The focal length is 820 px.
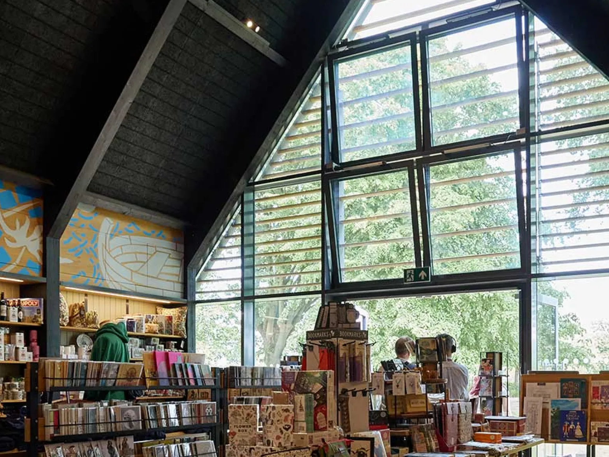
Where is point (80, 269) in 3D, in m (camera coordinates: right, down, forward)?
(-2.75, 0.50, 10.04)

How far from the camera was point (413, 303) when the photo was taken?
10420 millimetres

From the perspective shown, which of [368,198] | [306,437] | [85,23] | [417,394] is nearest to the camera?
[306,437]

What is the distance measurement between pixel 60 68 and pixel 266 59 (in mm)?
3055

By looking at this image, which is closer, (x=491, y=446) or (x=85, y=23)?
(x=491, y=446)

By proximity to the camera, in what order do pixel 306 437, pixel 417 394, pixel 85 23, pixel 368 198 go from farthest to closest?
pixel 368 198
pixel 85 23
pixel 417 394
pixel 306 437

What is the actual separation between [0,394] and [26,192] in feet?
7.54

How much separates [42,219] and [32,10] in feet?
8.18

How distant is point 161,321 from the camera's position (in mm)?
11273

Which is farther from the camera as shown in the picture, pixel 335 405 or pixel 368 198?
pixel 368 198

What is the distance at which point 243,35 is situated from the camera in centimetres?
1030

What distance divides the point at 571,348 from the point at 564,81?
3.06 metres

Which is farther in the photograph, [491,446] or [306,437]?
[491,446]

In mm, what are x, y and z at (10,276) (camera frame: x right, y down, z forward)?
(-3230, 525, 8977)

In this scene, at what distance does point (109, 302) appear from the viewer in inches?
421

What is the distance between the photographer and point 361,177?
35.3 ft

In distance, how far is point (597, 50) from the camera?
8.91m

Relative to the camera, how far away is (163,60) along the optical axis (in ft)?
32.1

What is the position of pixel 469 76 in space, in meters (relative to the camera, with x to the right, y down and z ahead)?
(2.04, -1.88, 10.07)

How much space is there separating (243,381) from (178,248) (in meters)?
3.23

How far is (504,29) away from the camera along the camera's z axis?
32.5ft

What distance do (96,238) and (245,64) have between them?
300 cm

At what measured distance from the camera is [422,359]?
6876 millimetres
